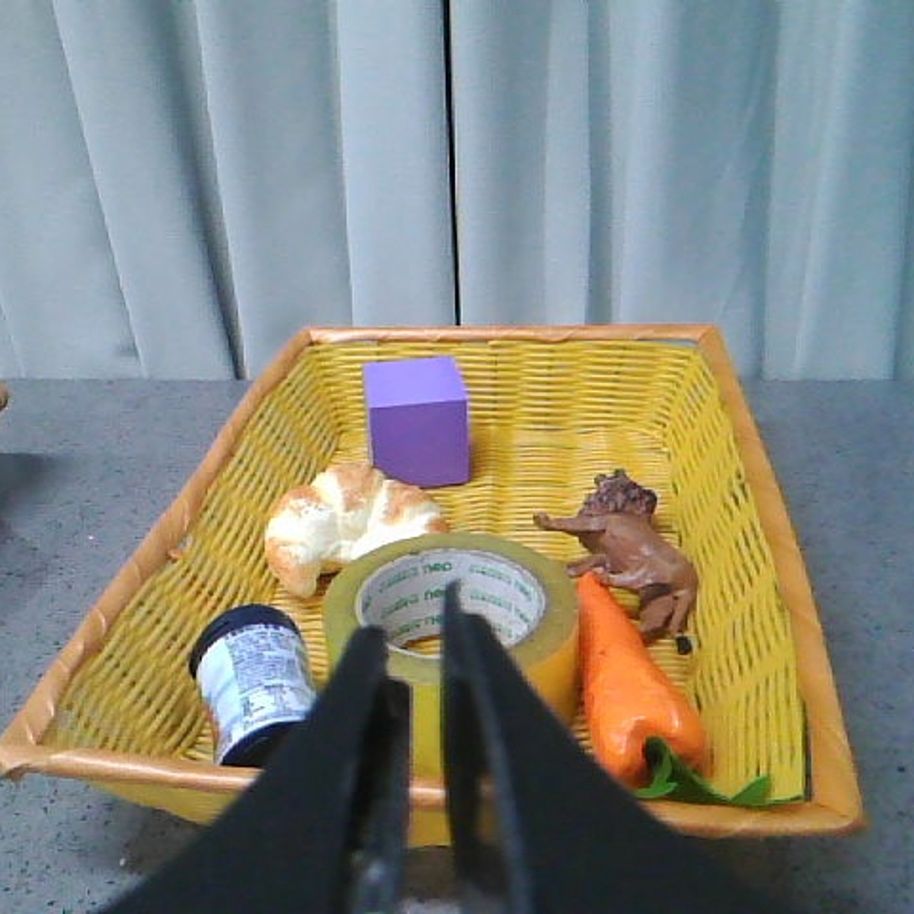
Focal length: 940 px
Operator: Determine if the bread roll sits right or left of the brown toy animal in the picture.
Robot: left
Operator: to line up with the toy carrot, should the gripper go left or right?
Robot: right
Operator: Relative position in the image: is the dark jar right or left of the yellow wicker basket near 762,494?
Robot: left
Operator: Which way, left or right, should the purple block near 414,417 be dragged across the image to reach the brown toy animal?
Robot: right
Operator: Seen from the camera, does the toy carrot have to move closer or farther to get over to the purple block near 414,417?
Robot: farther
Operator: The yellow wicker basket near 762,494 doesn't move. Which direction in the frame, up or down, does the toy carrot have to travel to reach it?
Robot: up
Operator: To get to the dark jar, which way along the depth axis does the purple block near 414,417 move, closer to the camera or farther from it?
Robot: closer
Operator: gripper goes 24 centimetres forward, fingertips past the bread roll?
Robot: no
